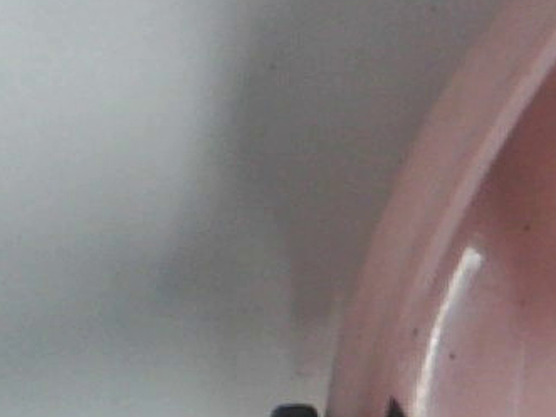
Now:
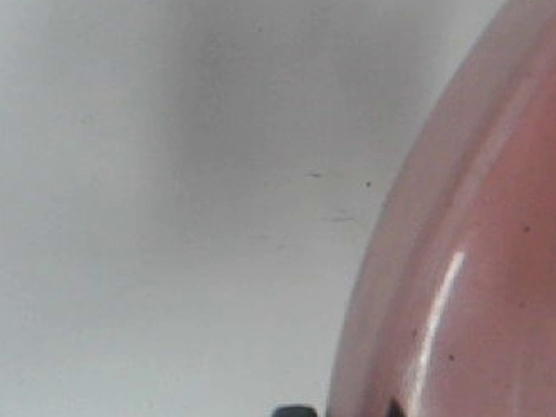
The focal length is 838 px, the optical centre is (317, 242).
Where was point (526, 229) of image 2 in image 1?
moved
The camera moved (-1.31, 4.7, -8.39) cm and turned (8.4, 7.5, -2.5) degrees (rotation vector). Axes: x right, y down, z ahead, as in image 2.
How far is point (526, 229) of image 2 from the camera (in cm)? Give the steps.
Same point in image 1: it moved, so can't triangulate
Estimated depth ≈ 12.4 cm
